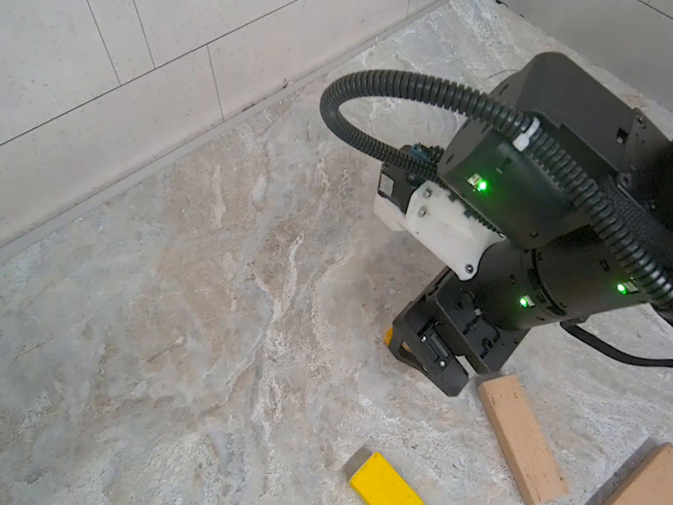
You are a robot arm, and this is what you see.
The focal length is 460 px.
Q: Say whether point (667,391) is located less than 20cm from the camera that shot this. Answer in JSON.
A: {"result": false}
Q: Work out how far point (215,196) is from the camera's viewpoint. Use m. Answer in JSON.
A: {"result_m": 0.468}
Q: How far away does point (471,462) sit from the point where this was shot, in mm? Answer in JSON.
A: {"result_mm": 344}
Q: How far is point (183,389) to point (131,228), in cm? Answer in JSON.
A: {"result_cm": 16.4}
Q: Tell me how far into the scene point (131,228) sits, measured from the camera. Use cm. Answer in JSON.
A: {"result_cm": 44.3}
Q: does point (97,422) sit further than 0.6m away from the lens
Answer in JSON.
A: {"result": false}
